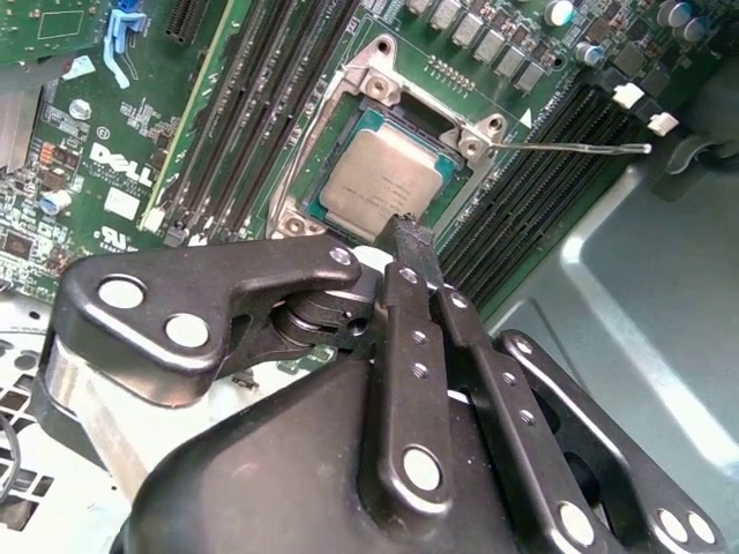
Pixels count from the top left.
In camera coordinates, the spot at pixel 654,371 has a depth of fifteen centimetres.
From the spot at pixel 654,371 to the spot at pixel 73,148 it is twenty-four centimetres.
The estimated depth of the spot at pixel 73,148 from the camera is nineteen centimetres.
